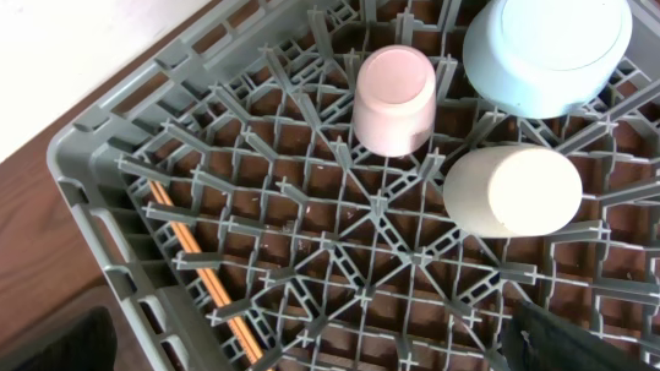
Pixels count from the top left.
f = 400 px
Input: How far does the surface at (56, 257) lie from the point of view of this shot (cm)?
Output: 42.7cm.
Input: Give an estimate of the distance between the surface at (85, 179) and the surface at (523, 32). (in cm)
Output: 39.6cm.
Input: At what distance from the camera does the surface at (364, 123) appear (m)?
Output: 0.335m.
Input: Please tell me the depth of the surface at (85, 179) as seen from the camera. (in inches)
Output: 14.2in.
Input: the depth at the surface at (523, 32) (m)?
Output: 0.307m.
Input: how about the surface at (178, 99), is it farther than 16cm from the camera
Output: Yes.
